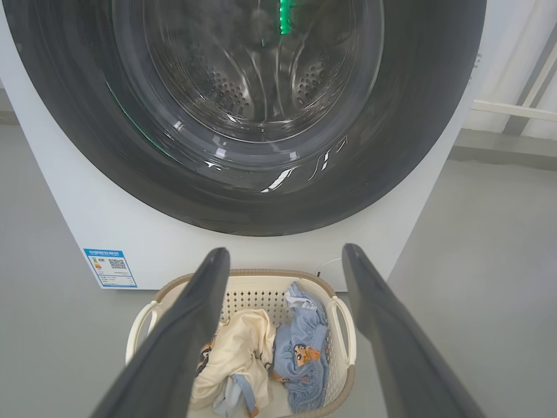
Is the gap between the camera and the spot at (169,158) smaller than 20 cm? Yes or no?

no

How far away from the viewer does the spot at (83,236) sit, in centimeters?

43.0

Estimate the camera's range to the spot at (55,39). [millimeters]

262

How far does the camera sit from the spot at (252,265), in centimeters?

46.8

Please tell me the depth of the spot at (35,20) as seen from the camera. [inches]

9.6

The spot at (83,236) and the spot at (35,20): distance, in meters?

0.286

